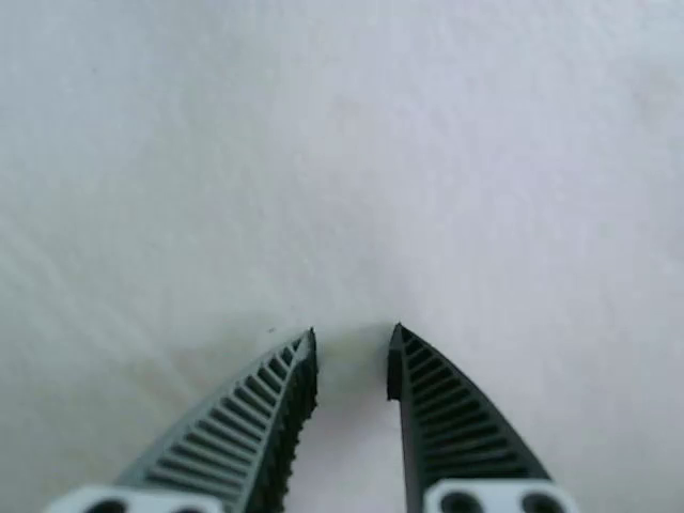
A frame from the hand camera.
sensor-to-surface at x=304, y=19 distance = 14.1 cm
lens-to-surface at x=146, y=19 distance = 13.8 cm
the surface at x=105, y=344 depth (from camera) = 13.7 cm
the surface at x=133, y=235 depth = 13.7 cm
